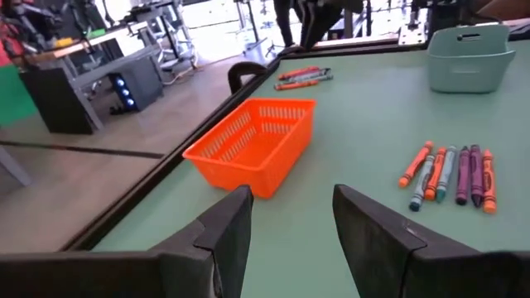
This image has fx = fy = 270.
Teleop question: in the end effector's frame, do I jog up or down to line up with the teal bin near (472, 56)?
up
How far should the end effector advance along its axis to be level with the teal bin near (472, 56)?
around 28.3 centimetres
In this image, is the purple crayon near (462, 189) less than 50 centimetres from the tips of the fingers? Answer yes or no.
yes
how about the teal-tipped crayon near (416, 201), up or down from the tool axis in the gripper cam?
down
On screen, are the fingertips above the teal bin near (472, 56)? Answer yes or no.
no
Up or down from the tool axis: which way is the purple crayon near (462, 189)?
down
